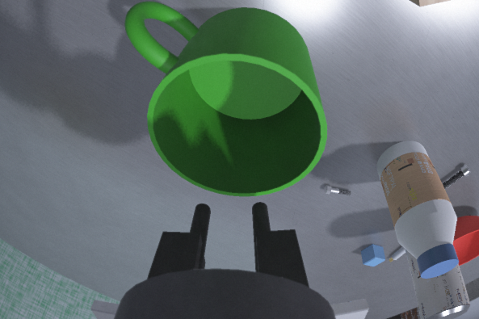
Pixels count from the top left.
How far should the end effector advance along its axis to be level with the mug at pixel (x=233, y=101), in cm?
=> 6.1 centimetres ahead.
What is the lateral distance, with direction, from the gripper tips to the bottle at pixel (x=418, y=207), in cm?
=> Looks like 13.3 centimetres to the right.
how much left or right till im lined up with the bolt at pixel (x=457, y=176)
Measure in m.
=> Something like 0.230 metres to the right.
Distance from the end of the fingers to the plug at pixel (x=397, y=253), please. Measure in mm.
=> 310 millimetres from the fingertips.
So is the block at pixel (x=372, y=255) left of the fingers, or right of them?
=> For the block at pixel (x=372, y=255), it's right.
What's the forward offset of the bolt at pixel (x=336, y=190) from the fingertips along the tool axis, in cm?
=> Something like 8.1 centimetres.
